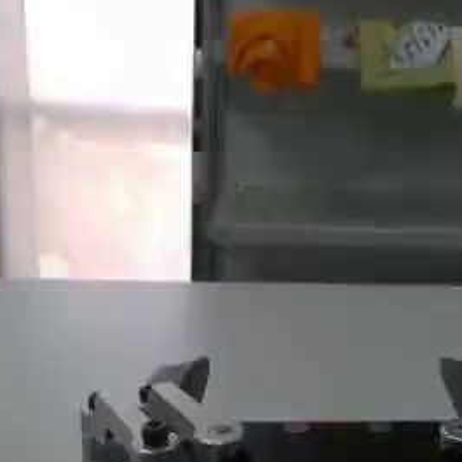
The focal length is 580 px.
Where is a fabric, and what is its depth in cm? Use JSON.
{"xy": [274, 37], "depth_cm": 110.9}
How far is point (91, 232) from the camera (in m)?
1.795
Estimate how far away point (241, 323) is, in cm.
55.1
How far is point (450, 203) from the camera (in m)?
1.499
